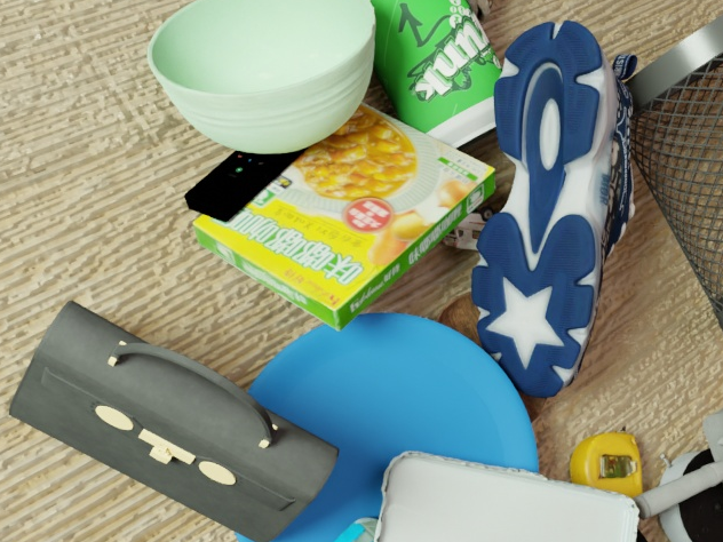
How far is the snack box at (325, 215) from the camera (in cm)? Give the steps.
Opposite edges: (192, 225), (493, 170)
Real span across the view ≈ 21.2 cm
Span in the image = √((493 - 192)² + (225 - 170)²) = 306 px
Focal length ≈ 1050 px
Depth = focal length · real span / span in the image = 1050 · 21.2 / 306 = 72.7 cm
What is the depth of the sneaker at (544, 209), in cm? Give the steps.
Opposite edges: (575, 21), (532, 397)
Real span across the view ≈ 28.5 cm
Span in the image = √((575 - 532)² + (397 - 21)²) = 378 px
Depth = focal length · real span / span in the image = 1050 · 28.5 / 378 = 79.2 cm
